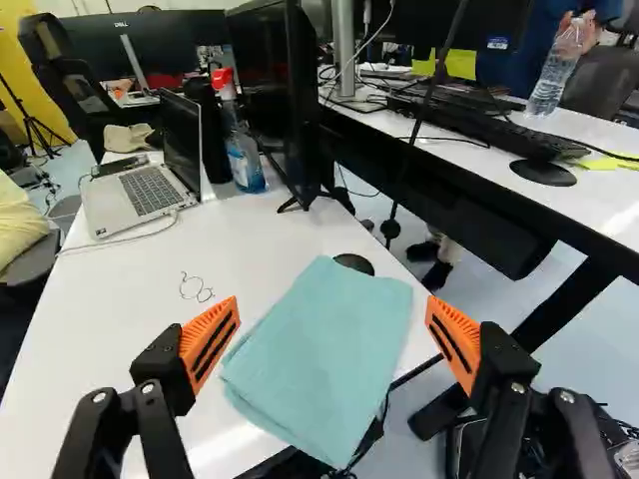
(1) Camera distance of pixel (408, 409) in inches? Round it.
Solution: 37 in
(2) Next, the distance between pixel (305, 74) and pixel (392, 380). In inches, please. Round it.
Solution: 18 in
(3) Pixel (355, 256) and pixel (392, 380): which is further from the camera?
Solution: pixel (355, 256)
(4) Give me the depth of pixel (326, 408). In inches, please. Round it.
Solution: 10 in
(5) What distance separates pixel (249, 182) from pixel (356, 324) in inches? Round it.
Solution: 18 in
(6) What depth would a depth sensor at the camera report for pixel (249, 182) in inches? Round it.
Solution: 24 in
(7) Could you estimate how far pixel (356, 324) is from the camera in inches? Round it.
Solution: 13 in
(8) From the camera, how far is pixel (305, 74) in inches? Round it.
Solution: 14 in
